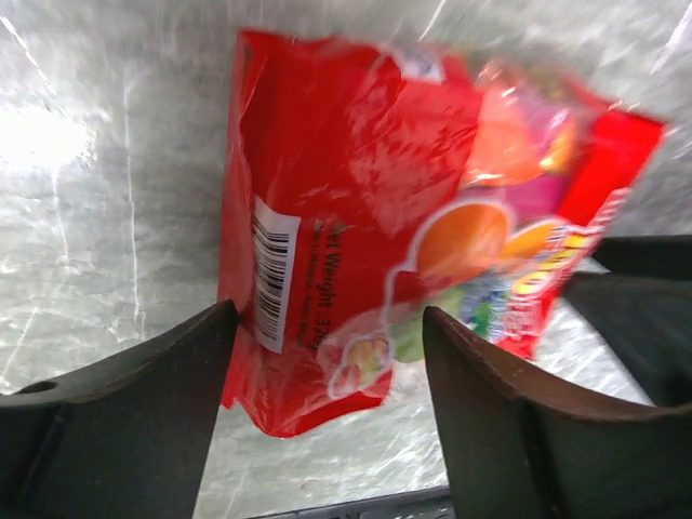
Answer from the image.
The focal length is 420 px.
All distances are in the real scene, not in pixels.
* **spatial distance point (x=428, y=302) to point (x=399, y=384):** 0.037 m
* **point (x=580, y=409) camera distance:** 0.060 m
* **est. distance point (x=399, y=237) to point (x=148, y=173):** 0.093 m
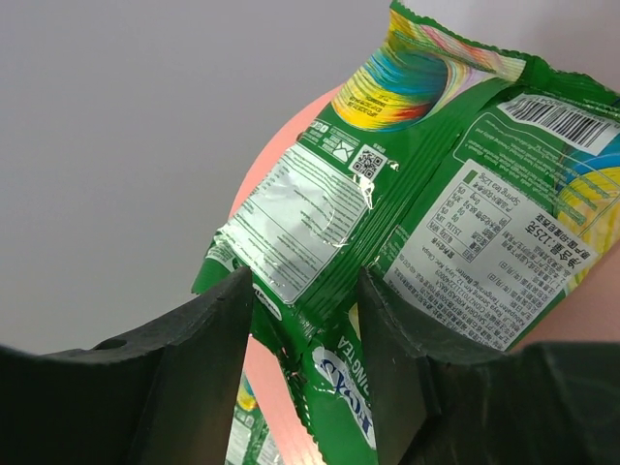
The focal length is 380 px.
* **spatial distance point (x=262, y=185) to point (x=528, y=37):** 0.248 m
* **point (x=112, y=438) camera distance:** 0.056 m
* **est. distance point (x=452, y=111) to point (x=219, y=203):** 0.382 m
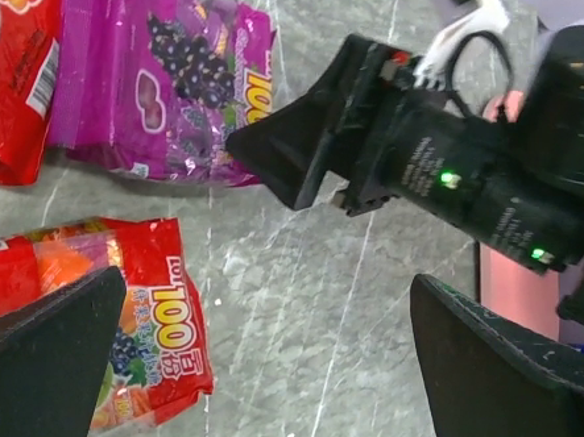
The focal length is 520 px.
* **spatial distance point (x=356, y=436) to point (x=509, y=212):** 0.331 m
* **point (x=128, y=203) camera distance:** 0.381 m
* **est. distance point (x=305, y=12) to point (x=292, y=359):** 0.335 m
